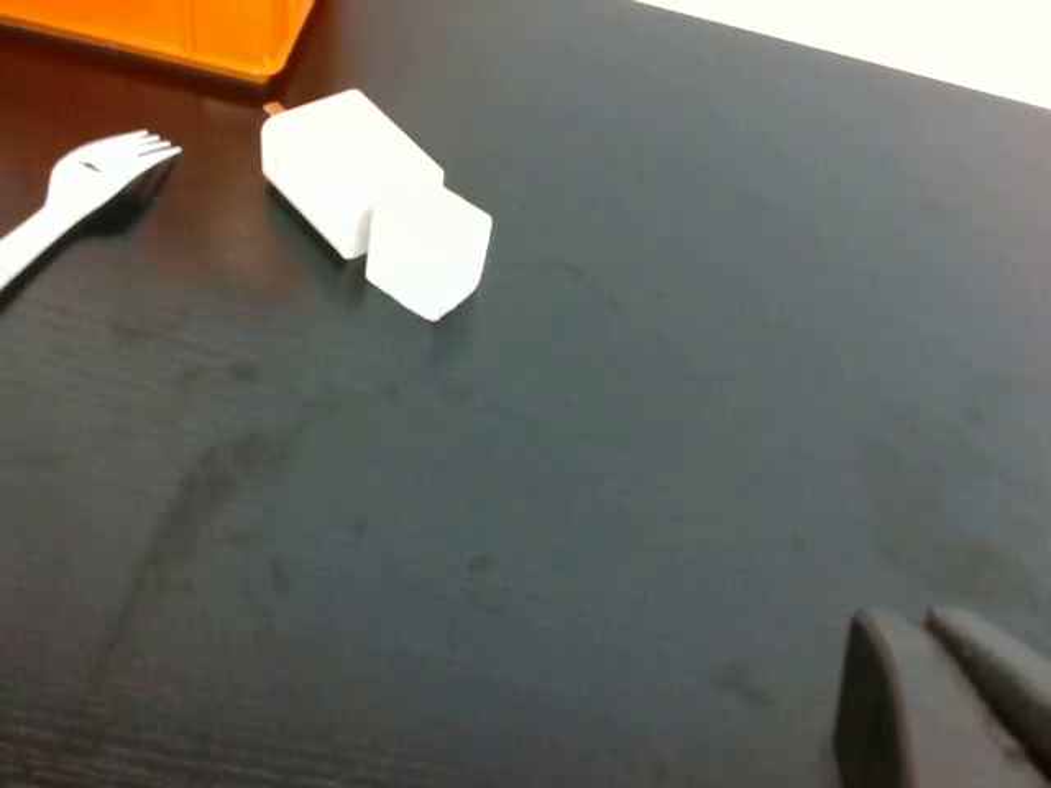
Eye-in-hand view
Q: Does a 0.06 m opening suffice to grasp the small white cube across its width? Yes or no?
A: Yes.
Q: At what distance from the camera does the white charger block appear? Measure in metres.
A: 0.35 m.
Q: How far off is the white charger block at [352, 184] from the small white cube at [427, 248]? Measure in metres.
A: 0.04 m.
